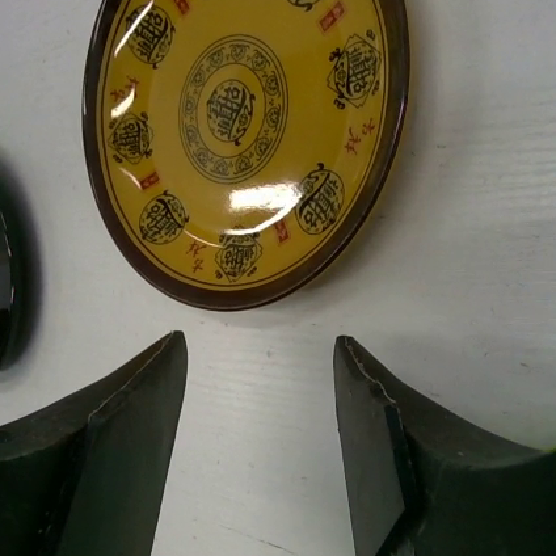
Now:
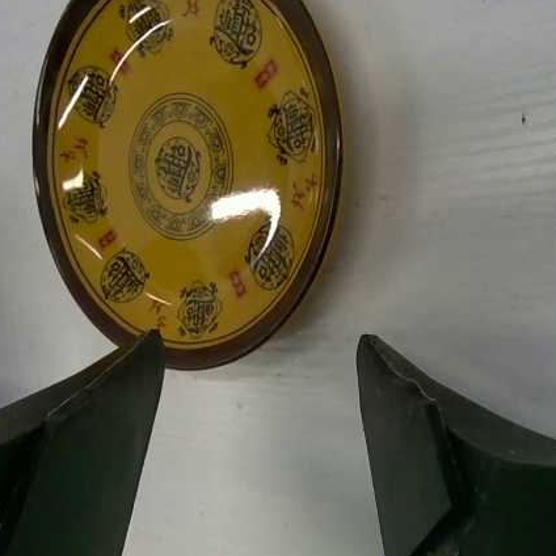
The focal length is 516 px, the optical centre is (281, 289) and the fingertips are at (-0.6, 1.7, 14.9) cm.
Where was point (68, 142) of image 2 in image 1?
[120, 81]
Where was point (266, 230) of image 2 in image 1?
[316, 175]
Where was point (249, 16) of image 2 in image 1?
out of view
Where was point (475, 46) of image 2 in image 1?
out of view
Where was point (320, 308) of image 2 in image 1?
[365, 256]
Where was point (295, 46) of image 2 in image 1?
out of view
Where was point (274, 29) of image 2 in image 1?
out of view
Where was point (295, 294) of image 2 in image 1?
[338, 242]
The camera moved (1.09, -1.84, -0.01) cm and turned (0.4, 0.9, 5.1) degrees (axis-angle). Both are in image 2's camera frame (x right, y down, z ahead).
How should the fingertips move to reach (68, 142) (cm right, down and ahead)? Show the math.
In image 1: (120, 81)
Lens distortion: small
Without the rotation = (120, 81) rotated by (-0.4, -0.9, -5.1) degrees = (94, 100)
Parallax in y = 100 - 142 = -42 px
Pixels from centre = 100 - 289 = -189 px
Depth = (focal length × move down - pixels from centre × move ahead) / parallax = (516 × (-1.84) - (-189) × (-0.01)) / (-42) = (-949.44 - 1.89) / (-42) = -951.33 / (-42) = 22.7 cm
Right of the camera = (x - centre x) × depth / focal length = (68 - 281) × 22.7 / 516 = -9.4 cm
Down from the camera = (y - centre y) × depth / focal length = (142 - 289) × 22.7 / 516 = -6.5 cm
Offset = (right, down, depth) - fingertips = (-9.4, -6.5, 22.7) - (-0.6, 1.7, 14.9) = (-8.8, -8.2, 7.8) cm
Would closing now pinch that exact spot? no
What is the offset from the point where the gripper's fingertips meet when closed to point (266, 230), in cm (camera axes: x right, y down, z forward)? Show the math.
In image 1: (316, 175)
Lens distortion: small
Without the rotation = (316, 175) rotated by (-0.4, -0.9, -5.1) degrees = (298, 177)
Parallax in y = 177 - 230 = -53 px
Pixels from centre = 177 - 289 = -112 px
Depth = (focal length × move down - pixels from centre × move ahead) / parallax = (516 × (-1.84) - (-112) × (-0.01)) / (-53) = (-949.44 - 1.12) / (-53) = -950.56 / (-53) = 17.9 cm
Right of the camera = (x - centre x) × depth / focal length = (266 - 281) × 17.9 / 516 = -0.5 cm
Down from the camera = (y - centre y) × depth / focal length = (230 - 289) × 17.9 / 516 = -2.0 cm
Offset = (right, down, depth) - fingertips = (-0.5, -2.0, 17.9) - (-0.6, 1.7, 14.9) = (0.1, -3.7, 3.0) cm
Would closing now pinch that exact spot? no
